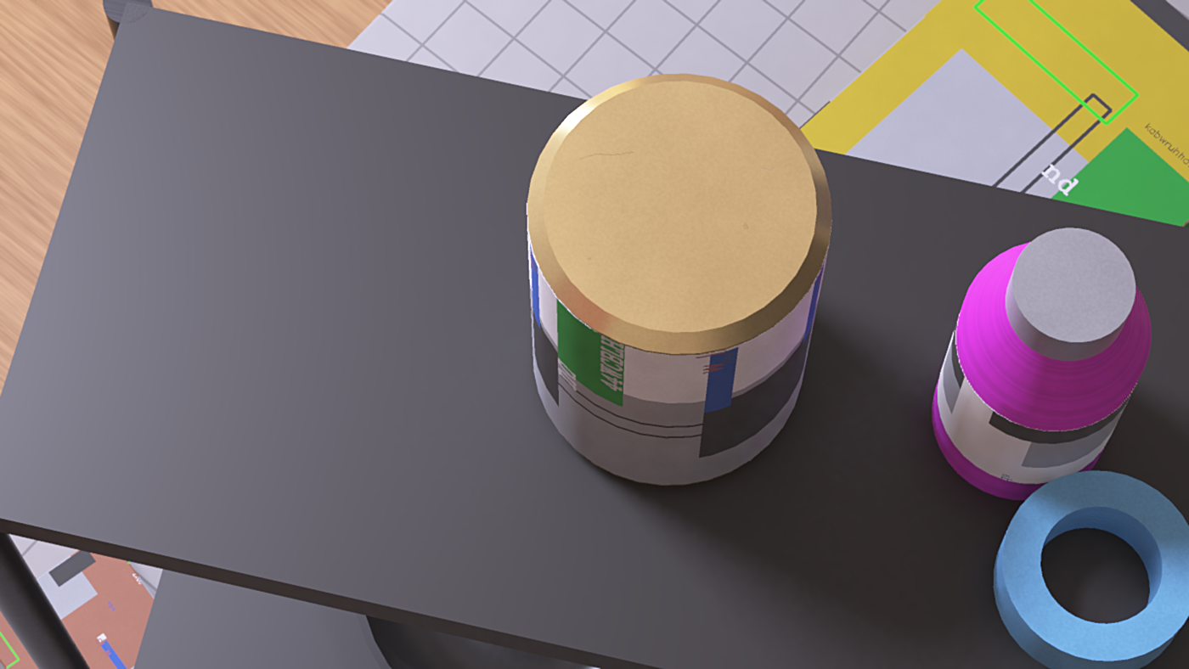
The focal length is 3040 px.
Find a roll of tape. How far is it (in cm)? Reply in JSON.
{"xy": [1118, 516], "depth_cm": 80.5}
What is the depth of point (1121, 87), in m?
1.47
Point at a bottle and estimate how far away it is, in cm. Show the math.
Pixel: (1040, 362)
Opposite edges: (957, 321), (1125, 404)
Size in the image = sqrt((1125 - 957)**2 + (404 - 321)**2) = 187 px
Physical size ~ 4.7 cm
Depth = focal length * physical size / size in the image = 3040 * 4.7 / 187 = 76.4 cm
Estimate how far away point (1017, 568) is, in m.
0.80
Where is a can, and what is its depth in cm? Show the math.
Pixel: (674, 275)
Opposite edges: (530, 283), (822, 275)
Size in the image = sqrt((822 - 530)**2 + (283 - 275)**2) = 292 px
Physical size ~ 7.2 cm
Depth = focal length * physical size / size in the image = 3040 * 7.2 / 292 = 75.0 cm
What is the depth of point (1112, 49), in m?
1.48
